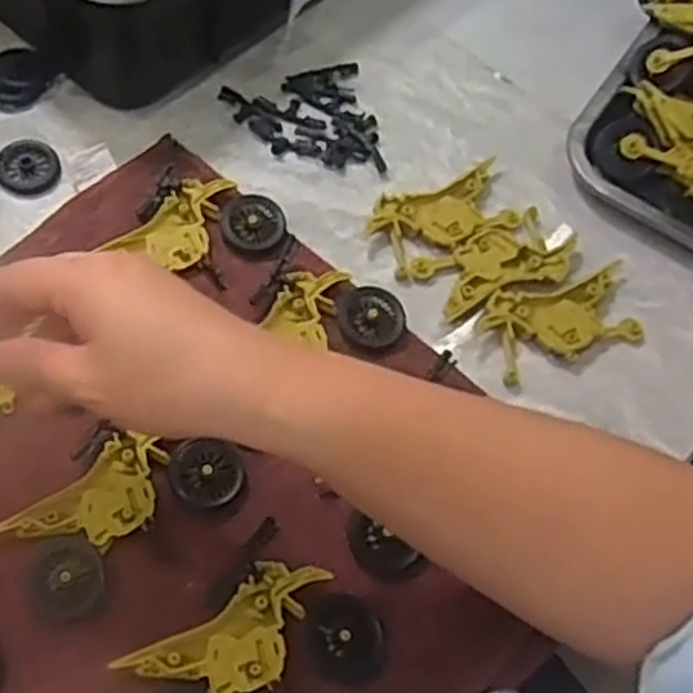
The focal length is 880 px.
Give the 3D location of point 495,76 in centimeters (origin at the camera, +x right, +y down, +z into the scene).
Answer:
(9.9, -18.7, 63.3)

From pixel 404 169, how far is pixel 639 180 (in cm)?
14.4

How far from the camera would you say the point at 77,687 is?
1.222 feet

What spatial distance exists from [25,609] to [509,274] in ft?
1.073

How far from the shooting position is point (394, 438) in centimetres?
30.9

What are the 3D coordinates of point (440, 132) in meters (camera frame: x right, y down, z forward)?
(0.058, -0.140, 0.594)

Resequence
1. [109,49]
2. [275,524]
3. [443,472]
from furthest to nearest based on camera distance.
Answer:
[109,49], [275,524], [443,472]

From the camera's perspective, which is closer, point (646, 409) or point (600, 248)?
point (646, 409)

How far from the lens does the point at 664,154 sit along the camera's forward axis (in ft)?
1.881

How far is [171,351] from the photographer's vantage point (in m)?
0.313

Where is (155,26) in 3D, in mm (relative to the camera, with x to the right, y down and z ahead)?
(-117, -194, 524)

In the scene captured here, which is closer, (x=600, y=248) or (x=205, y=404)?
(x=205, y=404)

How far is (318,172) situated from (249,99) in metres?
0.070

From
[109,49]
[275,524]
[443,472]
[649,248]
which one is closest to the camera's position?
[443,472]

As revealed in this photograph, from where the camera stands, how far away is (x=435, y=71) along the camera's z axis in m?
0.625

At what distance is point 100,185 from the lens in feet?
1.693

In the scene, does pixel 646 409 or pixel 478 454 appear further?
pixel 646 409

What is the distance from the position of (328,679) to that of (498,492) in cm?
14.3

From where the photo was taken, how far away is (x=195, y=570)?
0.408m

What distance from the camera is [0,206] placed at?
0.506m

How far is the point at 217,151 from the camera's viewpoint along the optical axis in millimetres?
551

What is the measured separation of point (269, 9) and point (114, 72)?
4.36 inches

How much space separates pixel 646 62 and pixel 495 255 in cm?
18.1
